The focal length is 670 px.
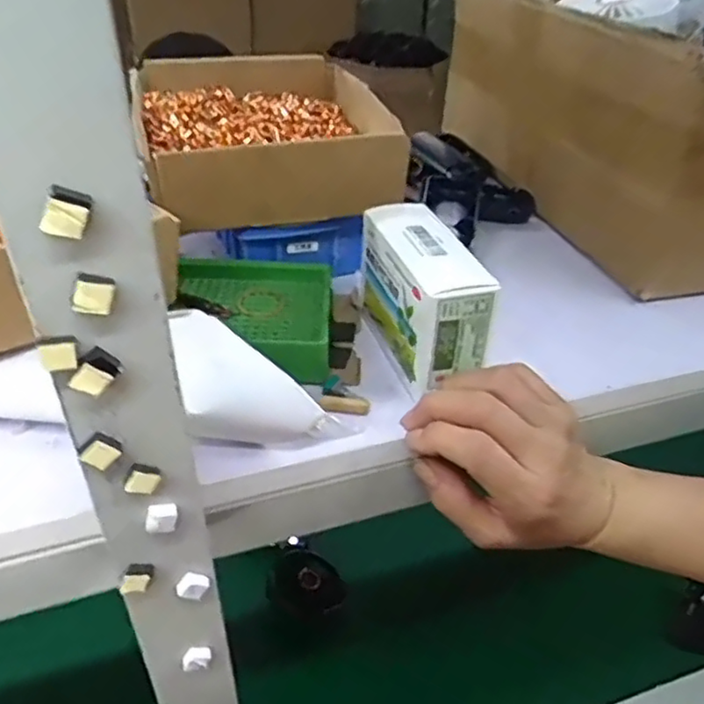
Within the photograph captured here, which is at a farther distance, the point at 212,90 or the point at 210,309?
the point at 212,90

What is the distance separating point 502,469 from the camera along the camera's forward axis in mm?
340

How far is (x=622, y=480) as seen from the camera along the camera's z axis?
0.400 meters

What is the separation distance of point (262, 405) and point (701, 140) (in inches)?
12.98

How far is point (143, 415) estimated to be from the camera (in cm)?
24.2

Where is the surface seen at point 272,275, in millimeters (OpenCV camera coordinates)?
(-52, -51, 444)

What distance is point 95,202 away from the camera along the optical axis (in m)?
0.192

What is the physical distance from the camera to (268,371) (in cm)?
34.0

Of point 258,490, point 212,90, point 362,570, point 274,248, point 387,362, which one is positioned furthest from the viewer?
point 362,570

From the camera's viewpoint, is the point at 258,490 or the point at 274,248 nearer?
the point at 258,490

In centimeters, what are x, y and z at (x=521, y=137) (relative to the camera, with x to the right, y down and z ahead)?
(15.8, -20.0, 62.7)

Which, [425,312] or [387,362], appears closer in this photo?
[425,312]

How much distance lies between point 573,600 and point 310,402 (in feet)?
2.023

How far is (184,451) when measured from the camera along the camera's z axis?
260mm

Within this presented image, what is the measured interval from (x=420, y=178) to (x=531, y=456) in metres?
0.321

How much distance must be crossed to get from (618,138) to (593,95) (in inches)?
1.46

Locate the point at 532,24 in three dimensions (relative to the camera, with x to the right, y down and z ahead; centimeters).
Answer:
(14.2, -25.8, 53.1)

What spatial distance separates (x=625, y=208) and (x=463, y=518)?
0.858 feet

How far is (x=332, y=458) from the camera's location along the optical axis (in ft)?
1.156

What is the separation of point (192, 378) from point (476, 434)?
0.147 meters

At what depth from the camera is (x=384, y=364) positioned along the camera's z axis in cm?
41.1

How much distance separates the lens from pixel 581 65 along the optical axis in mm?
507

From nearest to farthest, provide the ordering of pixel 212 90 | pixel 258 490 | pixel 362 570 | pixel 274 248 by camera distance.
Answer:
1. pixel 258 490
2. pixel 274 248
3. pixel 212 90
4. pixel 362 570
